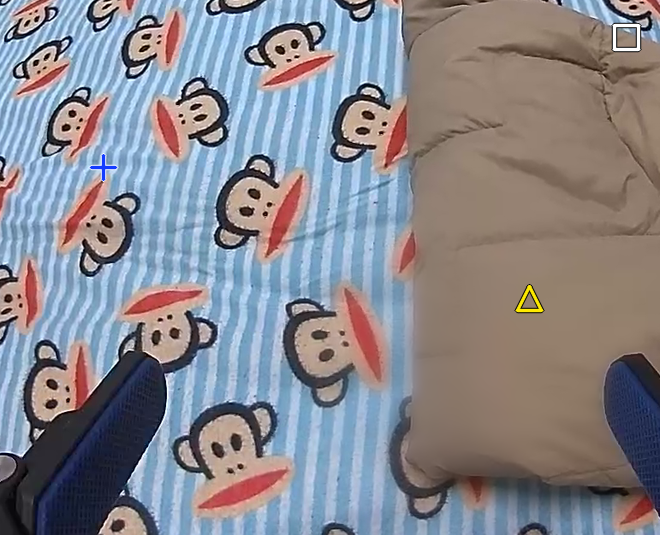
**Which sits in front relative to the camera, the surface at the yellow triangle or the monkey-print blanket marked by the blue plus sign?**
The surface at the yellow triangle

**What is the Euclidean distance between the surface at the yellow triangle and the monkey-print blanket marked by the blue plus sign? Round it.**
37 centimetres

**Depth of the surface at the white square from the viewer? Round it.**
29 centimetres

